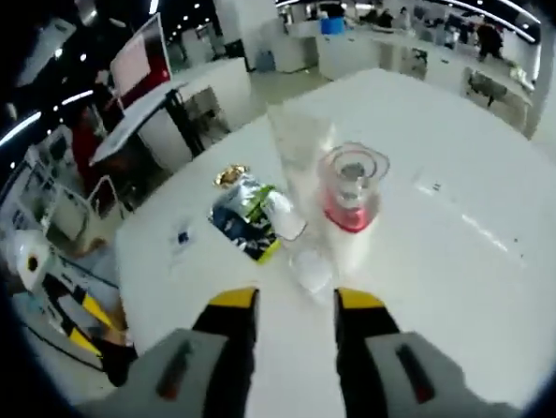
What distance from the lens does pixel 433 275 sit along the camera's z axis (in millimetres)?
183

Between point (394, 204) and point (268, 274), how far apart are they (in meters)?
0.211

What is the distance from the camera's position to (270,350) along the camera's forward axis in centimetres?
19.2

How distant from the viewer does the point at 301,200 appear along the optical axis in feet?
0.540

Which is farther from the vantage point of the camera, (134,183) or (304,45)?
(304,45)

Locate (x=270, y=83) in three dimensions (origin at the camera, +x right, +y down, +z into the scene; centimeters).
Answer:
(-16.7, -220.0, 296.7)

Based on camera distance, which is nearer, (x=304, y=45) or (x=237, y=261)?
(x=237, y=261)

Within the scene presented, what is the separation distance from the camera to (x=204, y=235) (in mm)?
324

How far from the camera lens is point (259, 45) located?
10.331 ft

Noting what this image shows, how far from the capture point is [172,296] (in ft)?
0.880

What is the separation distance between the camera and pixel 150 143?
1.448 meters

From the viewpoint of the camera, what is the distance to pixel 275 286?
0.242m

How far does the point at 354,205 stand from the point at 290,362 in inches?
7.63

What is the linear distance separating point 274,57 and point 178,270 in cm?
420.3

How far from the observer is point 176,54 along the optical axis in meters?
3.030

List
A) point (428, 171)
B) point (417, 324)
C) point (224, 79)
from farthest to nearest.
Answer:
point (224, 79) > point (428, 171) > point (417, 324)

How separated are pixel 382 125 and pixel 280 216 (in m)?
0.371

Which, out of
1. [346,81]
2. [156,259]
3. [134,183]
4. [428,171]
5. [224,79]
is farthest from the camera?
[224,79]

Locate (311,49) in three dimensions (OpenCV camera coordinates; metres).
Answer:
(0.574, -3.119, 2.862)

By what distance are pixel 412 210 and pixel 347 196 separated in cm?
19.6

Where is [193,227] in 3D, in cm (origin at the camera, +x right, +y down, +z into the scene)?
(-15.9, 3.5, 34.3)

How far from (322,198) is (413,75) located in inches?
145.23

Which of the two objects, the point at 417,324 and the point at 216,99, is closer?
the point at 417,324
